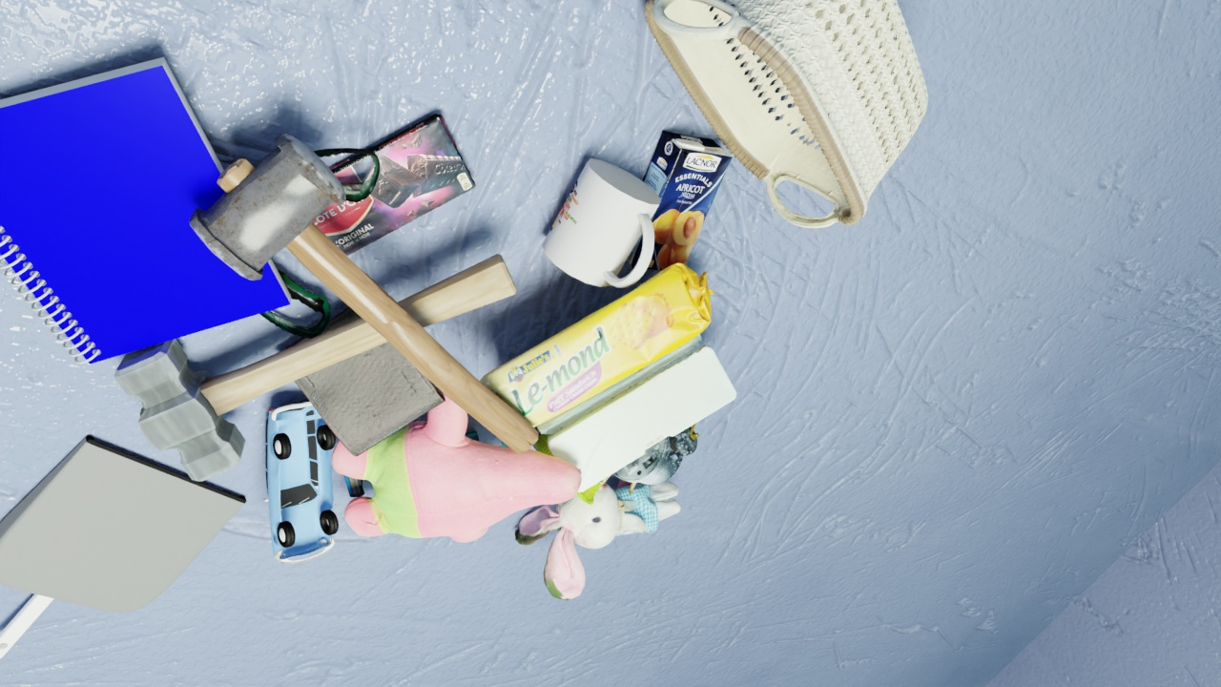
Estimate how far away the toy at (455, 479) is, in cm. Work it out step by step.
Opposite edges: (358, 536), (554, 457)
Real span ≈ 20.8 cm
Span in pixels = √((554 - 358)² + (536 - 457)²) = 211 px
Focal length ≈ 880 px
Depth = focal length · real span / span in pixels = 880 · 20.8 / 211 = 86.7 cm
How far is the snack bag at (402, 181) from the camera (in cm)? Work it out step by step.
Opposite edges: (313, 224), (457, 148)
Real span ≈ 13.3 cm
Span in pixels = √((457 - 313)² + (224 - 148)²) = 163 px
Depth = focal length · real span / span in pixels = 880 · 13.3 / 163 = 71.8 cm
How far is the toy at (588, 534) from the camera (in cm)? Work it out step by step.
Opposite edges: (544, 571), (677, 488)
Real span ≈ 18.8 cm
Span in pixels = √((677 - 544)² + (571 - 488)²) = 157 px
Depth = focal length · real span / span in pixels = 880 · 18.8 / 157 = 105.4 cm
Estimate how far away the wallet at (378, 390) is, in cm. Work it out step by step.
Opposite edges: (325, 422), (415, 367)
Real span ≈ 9.5 cm
Span in pixels = √((415 - 325)² + (422 - 367)²) = 105 px
Depth = focal length · real span / span in pixels = 880 · 9.5 / 105 = 79.6 cm
